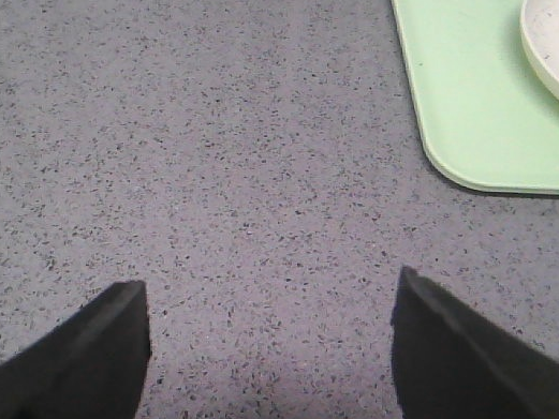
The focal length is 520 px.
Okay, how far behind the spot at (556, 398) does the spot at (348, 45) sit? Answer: 12.5 inches.
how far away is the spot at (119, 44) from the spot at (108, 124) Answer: 3.0 inches.
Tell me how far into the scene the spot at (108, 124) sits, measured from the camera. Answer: 12.8 inches.
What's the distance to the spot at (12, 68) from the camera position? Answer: 13.5 inches.
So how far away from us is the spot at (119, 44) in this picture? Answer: 14.4 inches.
